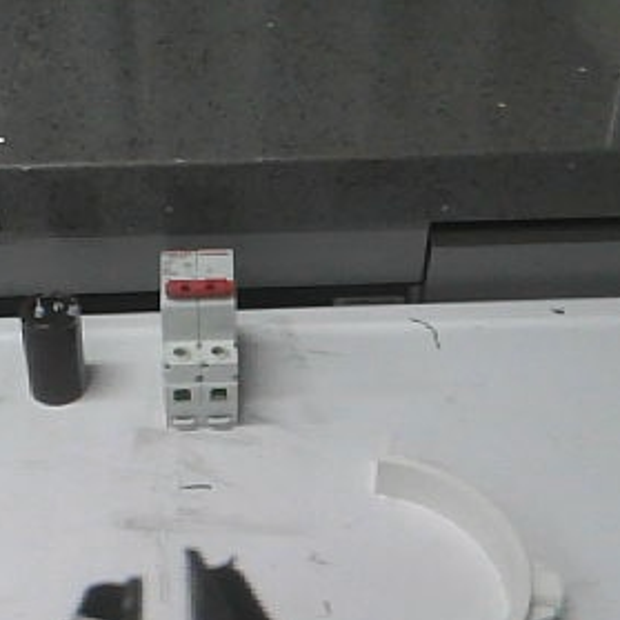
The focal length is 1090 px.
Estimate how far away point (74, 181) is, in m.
0.550
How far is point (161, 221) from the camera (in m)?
0.564
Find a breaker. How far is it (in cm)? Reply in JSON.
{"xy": [196, 276], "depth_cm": 50.9}
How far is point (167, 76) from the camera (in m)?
0.615
